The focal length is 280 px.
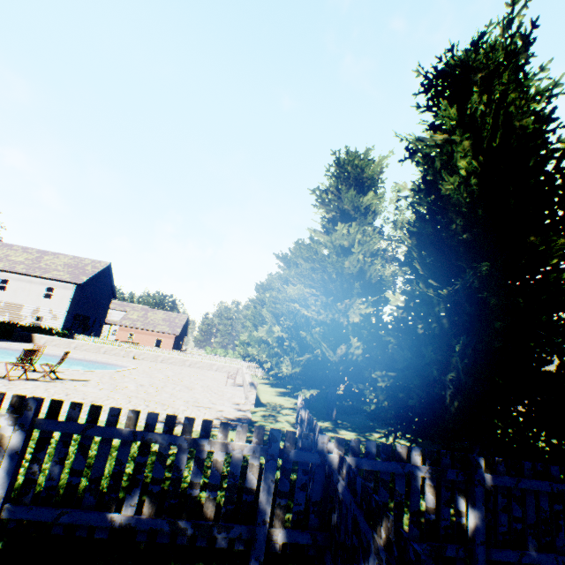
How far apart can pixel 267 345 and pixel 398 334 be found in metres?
16.7

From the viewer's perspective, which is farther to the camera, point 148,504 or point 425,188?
point 425,188

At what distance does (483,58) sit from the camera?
303 inches

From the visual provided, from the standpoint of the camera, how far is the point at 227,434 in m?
3.31

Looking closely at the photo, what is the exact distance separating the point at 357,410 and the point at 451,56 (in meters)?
15.7

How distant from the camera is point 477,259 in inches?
242

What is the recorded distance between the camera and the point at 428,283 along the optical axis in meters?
7.38

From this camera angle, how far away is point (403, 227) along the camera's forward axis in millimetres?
28188

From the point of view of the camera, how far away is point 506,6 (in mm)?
7074

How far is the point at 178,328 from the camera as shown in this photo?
54844 millimetres

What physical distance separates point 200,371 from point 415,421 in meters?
21.0

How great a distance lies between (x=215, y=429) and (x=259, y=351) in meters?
13.1

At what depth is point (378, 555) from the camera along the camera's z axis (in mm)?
2006

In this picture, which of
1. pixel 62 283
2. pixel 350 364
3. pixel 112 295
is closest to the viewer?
pixel 350 364

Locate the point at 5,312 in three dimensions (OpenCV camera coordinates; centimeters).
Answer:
(-3175, 339, 3241)

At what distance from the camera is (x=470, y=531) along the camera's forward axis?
11.4 feet

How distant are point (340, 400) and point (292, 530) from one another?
9.66m

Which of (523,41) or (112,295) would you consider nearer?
(523,41)

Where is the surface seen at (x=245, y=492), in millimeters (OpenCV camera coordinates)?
(-416, 2379, 3205)

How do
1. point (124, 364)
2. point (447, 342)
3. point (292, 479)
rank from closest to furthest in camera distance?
1. point (292, 479)
2. point (447, 342)
3. point (124, 364)

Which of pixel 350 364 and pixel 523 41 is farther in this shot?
pixel 350 364

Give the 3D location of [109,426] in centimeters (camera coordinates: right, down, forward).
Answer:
(-191, 159, 312)

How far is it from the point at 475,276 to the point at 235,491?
5386mm
